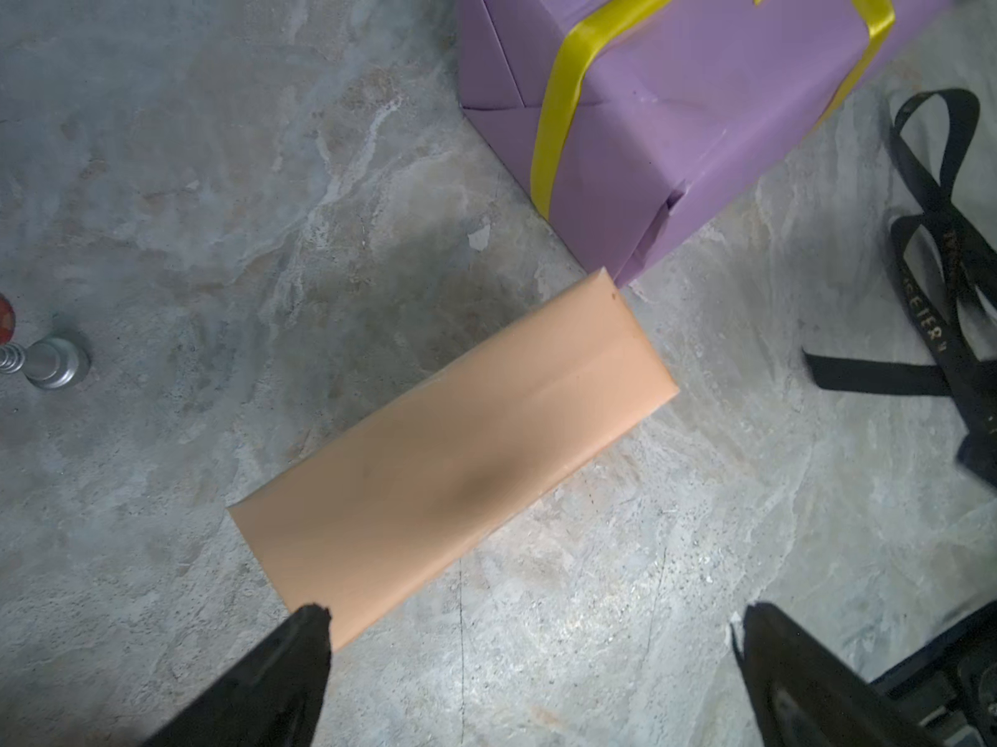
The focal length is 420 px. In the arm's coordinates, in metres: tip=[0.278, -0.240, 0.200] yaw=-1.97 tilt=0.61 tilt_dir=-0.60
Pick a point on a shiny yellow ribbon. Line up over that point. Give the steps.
Shiny yellow ribbon: pixel (573, 50)
Where the gripper would land: (495, 498)
Gap right in the picture ~ 0.025 m
Gap up in the picture ~ 0.195 m
Picture right, in the arm's axes = (cos(yaw), sin(yaw)) = (cos(-1.97), sin(-1.97)) = (-0.389, -0.921)
Picture up, in the arm's axes = (-sin(yaw), cos(yaw)) = (0.921, -0.389)
Move = gap right * picture right + gap up * picture up = 0.025 * (-0.389, -0.921) + 0.195 * (0.921, -0.389) = (0.170, -0.099) m
Target = tip + move = (0.278, -0.240) + (0.170, -0.099) = (0.448, -0.339) m
Length of the move = sqrt(0.170**2 + (-0.099)**2) = 0.197 m
Lined up before the move (within 0.02 m)? 0.197 >= 0.02, so no
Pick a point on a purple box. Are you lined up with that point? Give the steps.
Purple box: pixel (711, 89)
Where the gripper would land: (495, 498)
Gap right in the picture ~ 0.087 m
Gap up in the picture ~ 0.181 m
Picture right, in the arm's axes = (cos(yaw), sin(yaw)) = (cos(-1.97), sin(-1.97)) = (-0.389, -0.921)
Picture up, in the arm's axes = (-sin(yaw), cos(yaw)) = (0.921, -0.389)
Move = gap right * picture right + gap up * picture up = 0.087 * (-0.389, -0.921) + 0.181 * (0.921, -0.389) = (0.133, -0.151) m
Target = tip + move = (0.278, -0.240) + (0.133, -0.151) = (0.411, -0.391) m
Length of the move = sqrt(0.133**2 + (-0.151)**2) = 0.201 m
Lined up (within 0.02 m)? 0.201 >= 0.02, so no
